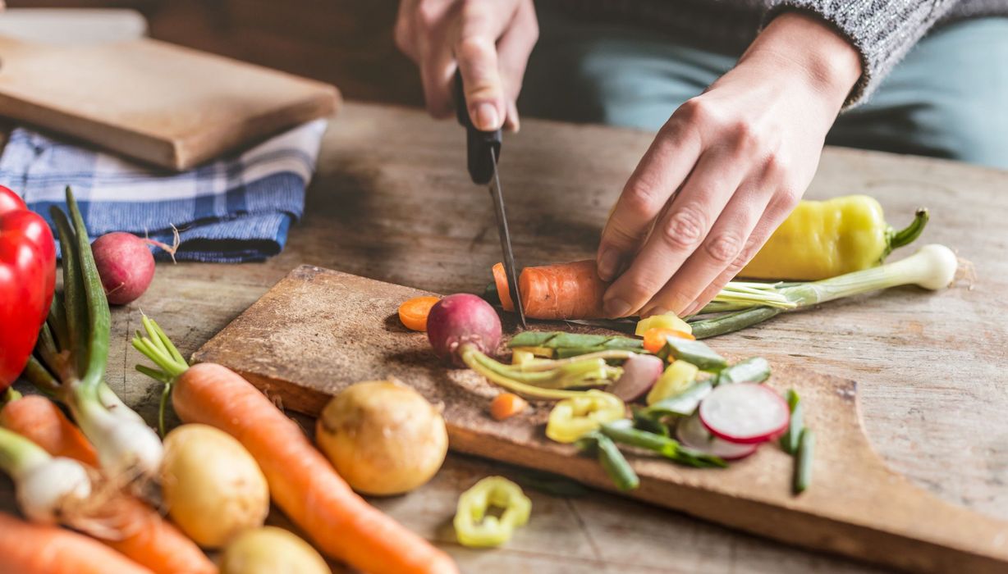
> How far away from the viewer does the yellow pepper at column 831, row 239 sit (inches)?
roughly 31.0 in
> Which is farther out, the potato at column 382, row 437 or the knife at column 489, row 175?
the knife
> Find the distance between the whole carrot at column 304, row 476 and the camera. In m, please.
roughly 0.593 m
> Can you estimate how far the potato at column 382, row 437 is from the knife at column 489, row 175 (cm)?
roughly 22.4 cm
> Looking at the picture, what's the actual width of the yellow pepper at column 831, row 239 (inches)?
roughly 1.9 in
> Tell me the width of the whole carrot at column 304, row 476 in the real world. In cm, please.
roughly 3.2 cm
